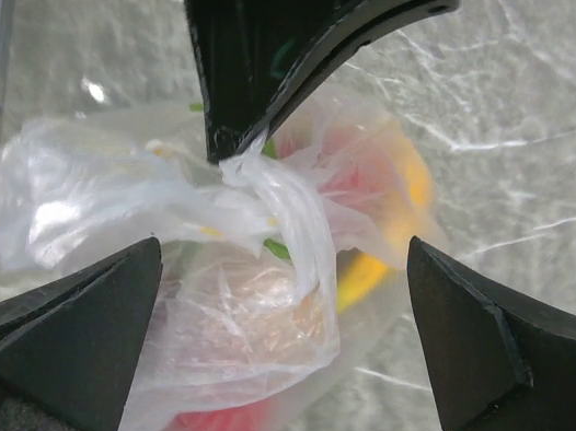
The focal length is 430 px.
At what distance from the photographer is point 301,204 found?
175 mm

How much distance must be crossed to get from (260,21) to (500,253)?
0.39m

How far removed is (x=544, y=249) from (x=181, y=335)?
1.399 ft

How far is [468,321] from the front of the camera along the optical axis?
0.314ft

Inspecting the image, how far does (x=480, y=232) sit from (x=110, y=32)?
16.55 inches

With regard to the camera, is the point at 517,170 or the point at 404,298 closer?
the point at 404,298

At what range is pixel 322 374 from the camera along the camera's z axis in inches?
15.02

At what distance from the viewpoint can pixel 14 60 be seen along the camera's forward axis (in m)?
0.38

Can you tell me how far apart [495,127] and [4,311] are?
50.3cm

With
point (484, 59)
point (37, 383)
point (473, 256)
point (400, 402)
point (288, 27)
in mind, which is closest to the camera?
point (37, 383)

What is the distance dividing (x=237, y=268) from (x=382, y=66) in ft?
1.17

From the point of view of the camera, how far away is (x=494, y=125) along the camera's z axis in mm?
479

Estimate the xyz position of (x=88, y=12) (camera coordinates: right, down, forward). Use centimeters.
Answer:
(-19.1, -19.4, 40.4)

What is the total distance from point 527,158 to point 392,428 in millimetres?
326

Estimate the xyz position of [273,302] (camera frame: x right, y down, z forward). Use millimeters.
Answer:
(-6, 35, 178)

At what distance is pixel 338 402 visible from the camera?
0.38 meters

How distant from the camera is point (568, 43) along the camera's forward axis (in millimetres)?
533

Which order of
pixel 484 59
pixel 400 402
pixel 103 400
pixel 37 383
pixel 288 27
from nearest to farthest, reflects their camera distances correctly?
pixel 37 383
pixel 103 400
pixel 288 27
pixel 400 402
pixel 484 59

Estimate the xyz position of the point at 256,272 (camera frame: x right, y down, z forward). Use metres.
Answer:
(-0.013, 0.024, 0.185)

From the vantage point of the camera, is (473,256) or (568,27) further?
(568,27)

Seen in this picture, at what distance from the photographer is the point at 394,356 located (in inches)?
15.72

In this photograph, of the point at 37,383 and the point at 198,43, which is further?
the point at 198,43

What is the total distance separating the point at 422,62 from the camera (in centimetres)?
47.6
